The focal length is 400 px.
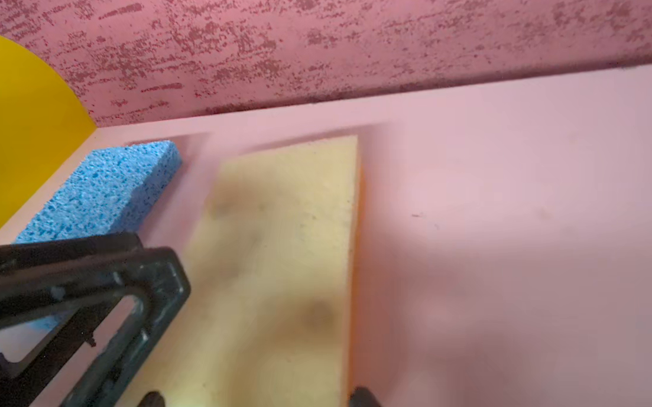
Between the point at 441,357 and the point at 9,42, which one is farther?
the point at 9,42

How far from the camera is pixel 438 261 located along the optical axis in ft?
0.508

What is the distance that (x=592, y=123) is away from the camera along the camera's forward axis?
0.184 meters

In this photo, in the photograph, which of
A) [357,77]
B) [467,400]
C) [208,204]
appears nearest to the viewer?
[467,400]

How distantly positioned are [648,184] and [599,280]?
43 mm

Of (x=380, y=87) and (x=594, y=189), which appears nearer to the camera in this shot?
(x=594, y=189)

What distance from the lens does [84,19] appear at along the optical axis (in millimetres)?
391

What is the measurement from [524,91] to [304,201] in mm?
121

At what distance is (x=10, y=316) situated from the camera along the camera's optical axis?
3.01 inches

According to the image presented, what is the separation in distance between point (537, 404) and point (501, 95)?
13.7 centimetres

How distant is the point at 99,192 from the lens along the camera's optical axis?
0.716ft

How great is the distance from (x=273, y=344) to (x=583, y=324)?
0.290 feet

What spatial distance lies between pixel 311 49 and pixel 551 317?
0.293m

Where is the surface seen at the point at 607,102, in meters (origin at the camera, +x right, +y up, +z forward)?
(0.113, 0.040, 0.190)

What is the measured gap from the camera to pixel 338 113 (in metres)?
0.238

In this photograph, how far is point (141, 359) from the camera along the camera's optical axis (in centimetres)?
9.9

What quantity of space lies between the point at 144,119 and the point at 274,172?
1.230 feet

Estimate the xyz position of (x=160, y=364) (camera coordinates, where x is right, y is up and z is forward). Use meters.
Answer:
(-0.055, -0.050, 0.125)

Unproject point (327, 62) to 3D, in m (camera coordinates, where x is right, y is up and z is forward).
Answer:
(-0.001, 0.122, 0.370)

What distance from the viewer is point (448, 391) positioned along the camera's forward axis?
4.91 inches

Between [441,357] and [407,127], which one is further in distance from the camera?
[407,127]

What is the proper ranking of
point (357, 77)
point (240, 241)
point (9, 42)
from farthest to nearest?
point (357, 77) → point (9, 42) → point (240, 241)

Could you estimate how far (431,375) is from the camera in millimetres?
128
